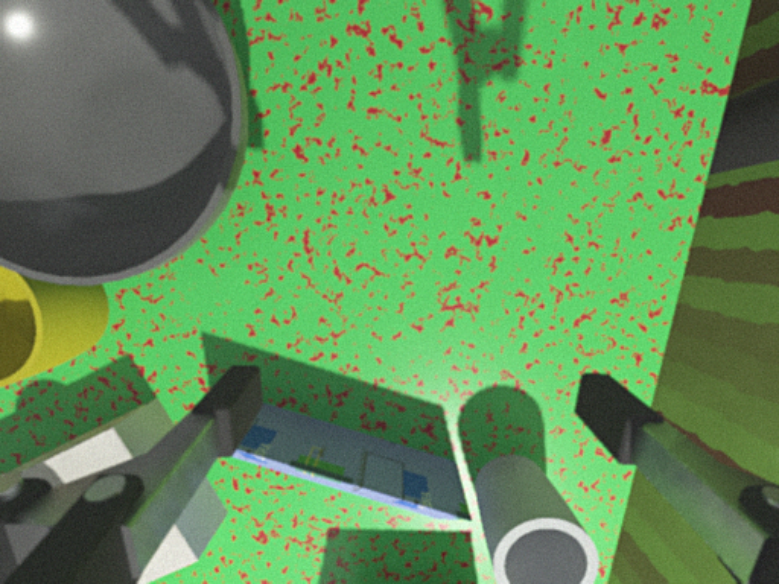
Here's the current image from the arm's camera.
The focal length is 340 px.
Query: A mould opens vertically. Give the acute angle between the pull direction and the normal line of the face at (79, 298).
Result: approx. 86 deg
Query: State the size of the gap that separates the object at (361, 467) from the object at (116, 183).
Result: approx. 70 mm
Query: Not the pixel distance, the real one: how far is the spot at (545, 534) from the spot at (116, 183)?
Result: approx. 276 mm
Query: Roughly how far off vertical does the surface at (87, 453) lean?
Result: approx. 90 deg
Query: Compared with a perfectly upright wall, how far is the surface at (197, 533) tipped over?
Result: approx. 0 deg
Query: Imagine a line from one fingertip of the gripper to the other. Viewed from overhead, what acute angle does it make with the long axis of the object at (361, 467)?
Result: approx. 16 deg
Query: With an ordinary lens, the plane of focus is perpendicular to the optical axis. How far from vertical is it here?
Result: approx. 82 deg
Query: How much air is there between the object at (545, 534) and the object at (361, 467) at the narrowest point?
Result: approx. 11 mm
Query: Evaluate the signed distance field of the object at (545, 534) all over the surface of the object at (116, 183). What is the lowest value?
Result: approx. 174 mm
